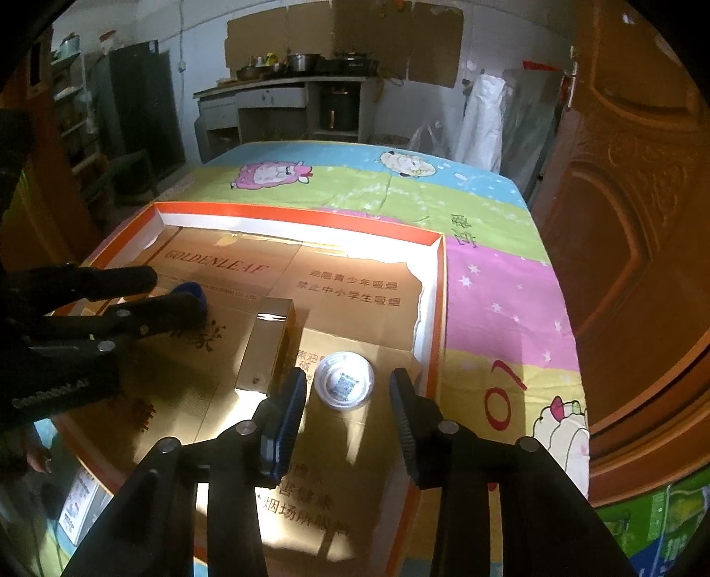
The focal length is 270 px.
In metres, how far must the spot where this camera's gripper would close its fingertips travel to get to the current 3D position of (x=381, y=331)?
0.05

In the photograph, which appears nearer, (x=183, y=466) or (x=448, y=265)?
(x=183, y=466)

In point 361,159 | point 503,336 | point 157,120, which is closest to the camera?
point 503,336

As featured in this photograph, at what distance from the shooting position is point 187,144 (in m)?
2.06

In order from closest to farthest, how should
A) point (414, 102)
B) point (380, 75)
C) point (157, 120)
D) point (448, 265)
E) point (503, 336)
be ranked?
1. point (503, 336)
2. point (448, 265)
3. point (380, 75)
4. point (414, 102)
5. point (157, 120)

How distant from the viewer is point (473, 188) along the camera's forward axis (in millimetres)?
334

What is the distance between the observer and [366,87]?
3.778 ft

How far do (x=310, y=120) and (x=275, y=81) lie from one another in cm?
34.0

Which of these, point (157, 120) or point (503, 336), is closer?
point (503, 336)

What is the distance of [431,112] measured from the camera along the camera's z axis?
148.2cm

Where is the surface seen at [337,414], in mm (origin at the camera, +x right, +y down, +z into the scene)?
(-6, 57, 134)

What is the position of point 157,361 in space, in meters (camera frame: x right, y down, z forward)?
(-0.126, 0.038, 0.144)

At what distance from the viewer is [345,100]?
4.173ft

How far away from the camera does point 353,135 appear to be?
1406 mm

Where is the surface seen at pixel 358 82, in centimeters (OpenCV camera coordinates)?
(5.0, -124.4, 116.8)

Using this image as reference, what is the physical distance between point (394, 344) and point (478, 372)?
2.26 inches

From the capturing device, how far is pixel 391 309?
0.584 ft

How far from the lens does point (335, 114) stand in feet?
4.43

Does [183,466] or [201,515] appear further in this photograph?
[201,515]

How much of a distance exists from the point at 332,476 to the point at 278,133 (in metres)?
1.97

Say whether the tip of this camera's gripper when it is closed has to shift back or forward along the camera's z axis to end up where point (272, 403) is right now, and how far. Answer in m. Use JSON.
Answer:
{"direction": "back", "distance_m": 0.036}

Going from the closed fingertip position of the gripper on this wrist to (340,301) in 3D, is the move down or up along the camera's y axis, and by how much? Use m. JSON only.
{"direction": "up", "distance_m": 0.038}

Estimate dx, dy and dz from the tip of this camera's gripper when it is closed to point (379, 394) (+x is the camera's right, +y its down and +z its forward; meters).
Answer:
(0.015, 0.012, 0.011)

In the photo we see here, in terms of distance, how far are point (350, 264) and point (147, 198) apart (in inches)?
80.67

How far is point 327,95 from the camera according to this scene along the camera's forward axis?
1267mm

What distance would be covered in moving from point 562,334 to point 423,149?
45.23 inches

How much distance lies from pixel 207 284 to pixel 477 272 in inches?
8.66
